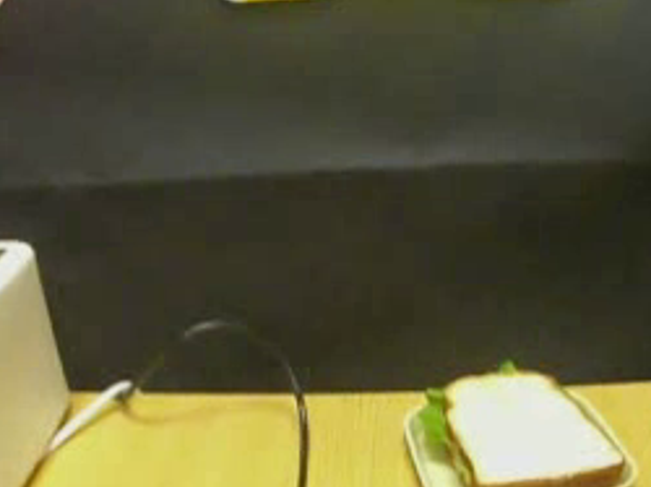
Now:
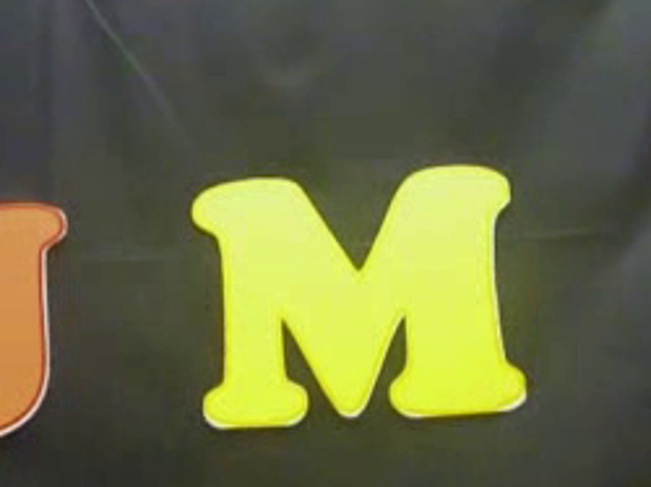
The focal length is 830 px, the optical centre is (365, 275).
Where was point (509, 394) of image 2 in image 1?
out of view
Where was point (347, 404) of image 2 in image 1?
out of view
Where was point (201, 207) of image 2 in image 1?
out of view
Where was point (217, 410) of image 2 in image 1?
out of view
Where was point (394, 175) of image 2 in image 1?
out of view
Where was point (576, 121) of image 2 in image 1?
out of view
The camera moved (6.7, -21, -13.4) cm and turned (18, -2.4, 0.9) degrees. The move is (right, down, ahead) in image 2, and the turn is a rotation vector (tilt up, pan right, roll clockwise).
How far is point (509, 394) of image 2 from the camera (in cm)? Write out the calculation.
Same point in image 1: out of view, so can't triangulate
Estimated depth ≈ 85.5 cm
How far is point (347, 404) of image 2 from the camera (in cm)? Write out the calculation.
Same point in image 1: out of view, so can't triangulate
Estimated depth ≈ 84.9 cm
